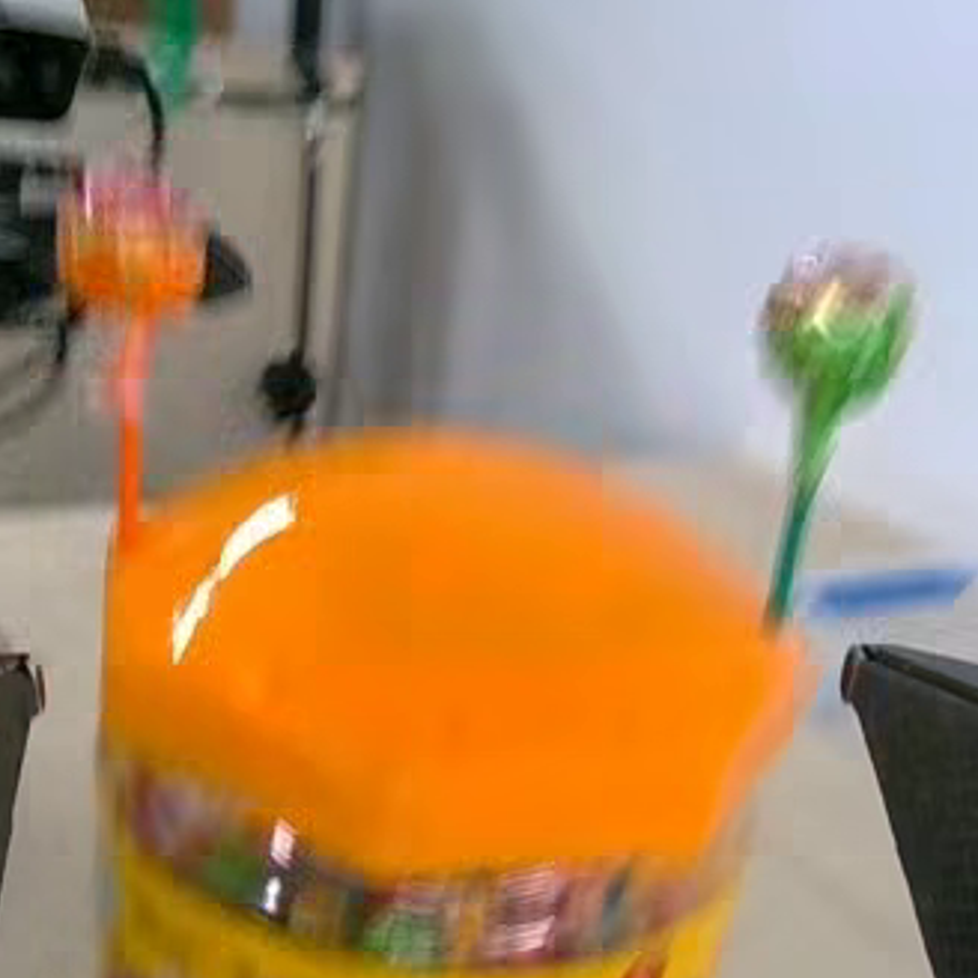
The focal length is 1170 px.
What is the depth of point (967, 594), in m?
0.68
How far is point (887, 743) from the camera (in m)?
0.10
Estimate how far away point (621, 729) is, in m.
0.18
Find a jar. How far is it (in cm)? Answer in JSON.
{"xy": [448, 714], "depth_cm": 18.5}
